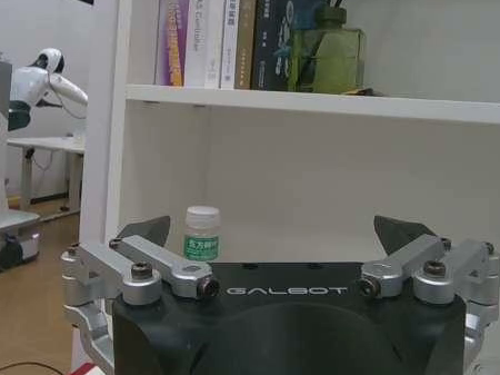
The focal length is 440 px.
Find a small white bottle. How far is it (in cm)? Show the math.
Location: (202, 220)
Edges: (185, 232), (218, 234)
Size in the image = sqrt((218 - 185)^2 + (234 - 232)^2) = 33 px
Physical size: about 3.9 cm
Distance from the camera = focal length * physical size / size in the image = 440 * 3.9 / 33 = 52.0 cm
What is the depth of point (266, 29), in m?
0.513
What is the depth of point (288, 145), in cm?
69.4
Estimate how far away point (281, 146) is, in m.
0.698
